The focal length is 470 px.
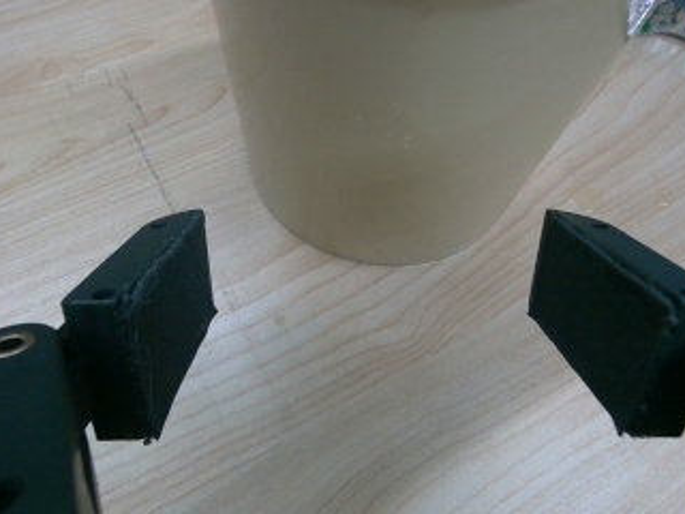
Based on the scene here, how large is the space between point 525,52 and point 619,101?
0.20 m

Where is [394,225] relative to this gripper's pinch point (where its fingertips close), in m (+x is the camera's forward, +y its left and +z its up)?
(0.069, -0.015, 0.007)

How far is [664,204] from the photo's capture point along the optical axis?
0.23 m

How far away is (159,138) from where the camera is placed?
23.6 centimetres

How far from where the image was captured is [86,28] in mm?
276

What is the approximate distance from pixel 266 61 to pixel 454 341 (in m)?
0.13

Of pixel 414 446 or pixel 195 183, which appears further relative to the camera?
pixel 195 183

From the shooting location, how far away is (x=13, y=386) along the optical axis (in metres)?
0.06

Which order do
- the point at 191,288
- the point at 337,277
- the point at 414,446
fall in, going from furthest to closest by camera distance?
the point at 337,277, the point at 414,446, the point at 191,288

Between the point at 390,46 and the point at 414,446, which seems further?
the point at 414,446

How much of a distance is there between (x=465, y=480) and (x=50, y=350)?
145mm

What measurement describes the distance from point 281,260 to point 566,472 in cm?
13.7

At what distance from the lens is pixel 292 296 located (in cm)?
19.5

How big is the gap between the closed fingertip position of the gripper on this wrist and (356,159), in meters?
0.05

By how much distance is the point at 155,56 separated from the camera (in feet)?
0.88

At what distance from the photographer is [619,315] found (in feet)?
0.26

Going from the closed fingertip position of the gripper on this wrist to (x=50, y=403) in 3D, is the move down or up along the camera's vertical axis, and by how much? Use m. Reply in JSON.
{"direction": "down", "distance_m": 0.023}

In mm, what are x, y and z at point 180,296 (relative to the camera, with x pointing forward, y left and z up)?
(90, 31, -8)

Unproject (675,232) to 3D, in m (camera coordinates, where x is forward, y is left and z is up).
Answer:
(0.223, -0.161, 0.012)

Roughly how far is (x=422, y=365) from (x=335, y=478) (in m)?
0.05

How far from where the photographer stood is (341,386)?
0.581 feet

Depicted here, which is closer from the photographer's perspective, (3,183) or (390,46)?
(390,46)

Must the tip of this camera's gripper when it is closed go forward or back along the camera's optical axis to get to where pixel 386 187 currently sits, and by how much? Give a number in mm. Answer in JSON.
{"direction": "forward", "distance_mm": 48}

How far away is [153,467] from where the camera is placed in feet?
0.52

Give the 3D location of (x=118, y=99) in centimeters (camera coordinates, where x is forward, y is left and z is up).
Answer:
(24.8, 12.0, 8.4)

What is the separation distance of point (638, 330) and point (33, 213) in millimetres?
233

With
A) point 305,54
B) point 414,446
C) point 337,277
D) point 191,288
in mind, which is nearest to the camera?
point 191,288
